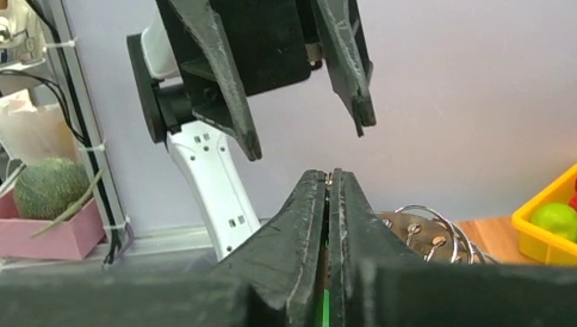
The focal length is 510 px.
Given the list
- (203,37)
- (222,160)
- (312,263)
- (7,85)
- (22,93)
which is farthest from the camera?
(22,93)

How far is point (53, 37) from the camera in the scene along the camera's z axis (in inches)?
26.91

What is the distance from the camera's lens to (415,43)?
2.369 ft

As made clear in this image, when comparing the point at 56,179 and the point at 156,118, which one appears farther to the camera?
the point at 56,179

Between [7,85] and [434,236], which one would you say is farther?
[434,236]

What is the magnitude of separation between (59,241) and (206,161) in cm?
37.6

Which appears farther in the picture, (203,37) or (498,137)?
(498,137)

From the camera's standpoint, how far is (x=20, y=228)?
0.81 m

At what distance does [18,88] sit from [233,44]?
22.08 inches

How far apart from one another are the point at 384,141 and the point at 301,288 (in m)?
0.75

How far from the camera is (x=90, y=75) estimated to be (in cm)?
72.8

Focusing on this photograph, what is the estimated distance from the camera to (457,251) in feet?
2.42

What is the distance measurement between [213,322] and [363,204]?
0.272 feet

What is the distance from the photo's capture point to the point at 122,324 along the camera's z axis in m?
0.03

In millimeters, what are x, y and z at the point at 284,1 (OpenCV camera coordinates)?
(-2, -75, 234)

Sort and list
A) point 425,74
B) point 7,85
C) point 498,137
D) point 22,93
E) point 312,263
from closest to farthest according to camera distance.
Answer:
point 312,263, point 7,85, point 425,74, point 498,137, point 22,93

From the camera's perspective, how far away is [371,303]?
0.04 metres

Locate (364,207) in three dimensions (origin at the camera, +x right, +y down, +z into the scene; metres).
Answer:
(0.017, 0.009, 0.112)

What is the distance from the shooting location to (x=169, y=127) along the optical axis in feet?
1.85

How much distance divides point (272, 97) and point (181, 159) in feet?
0.78

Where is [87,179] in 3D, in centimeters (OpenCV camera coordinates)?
(-30.9, 2.3, 82.2)

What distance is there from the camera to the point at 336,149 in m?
0.81

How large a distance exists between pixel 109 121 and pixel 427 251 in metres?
0.51
